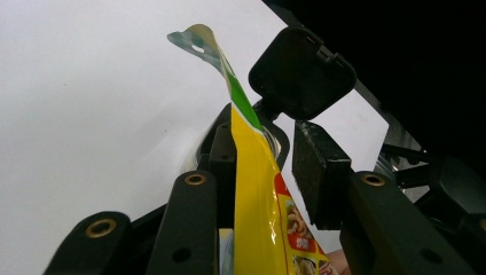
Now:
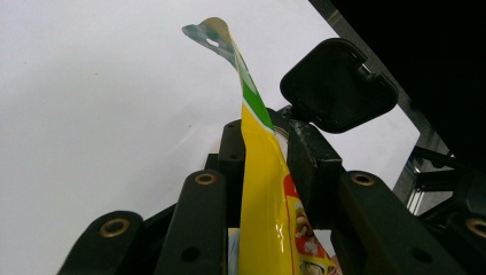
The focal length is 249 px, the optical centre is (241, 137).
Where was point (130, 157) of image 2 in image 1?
[105, 165]
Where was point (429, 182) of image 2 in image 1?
[407, 179]
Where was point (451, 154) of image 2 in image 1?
[423, 149]
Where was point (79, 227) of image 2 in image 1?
[53, 242]
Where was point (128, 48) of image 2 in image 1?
[98, 59]
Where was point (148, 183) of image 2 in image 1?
[126, 190]
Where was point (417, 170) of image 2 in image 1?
[395, 168]
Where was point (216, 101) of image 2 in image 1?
[190, 105]
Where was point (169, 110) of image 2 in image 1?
[143, 116]
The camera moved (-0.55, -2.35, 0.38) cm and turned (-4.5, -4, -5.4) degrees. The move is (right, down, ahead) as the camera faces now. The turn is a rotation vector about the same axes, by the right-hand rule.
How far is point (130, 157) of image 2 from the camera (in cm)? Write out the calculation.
In image 1: (105, 165)
Lens distortion: small
Without the rotation = (105, 165) rotated by (4.5, 4, 5.4) degrees = (126, 133)
Disparity in y = 133 - 157 = -24 px
Pixels from centre = 133 - 137 = -4 px
Depth = (focal length · move down - pixels from centre · move ahead) / disparity = (249 · (-2.35) - (-4) · 0.38) / (-24) = (-585.15 - (-1.52)) / (-24) = -583.63 / (-24) = 24.3 cm
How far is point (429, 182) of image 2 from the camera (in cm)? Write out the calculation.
In image 1: (407, 179)
Lens distortion: small
Without the rotation = (407, 179) rotated by (4.5, 4, 5.4) degrees = (427, 178)
Disparity in y = 178 - 182 = -4 px, too small to triangulate
Depth by eye ≈ 134.0 cm
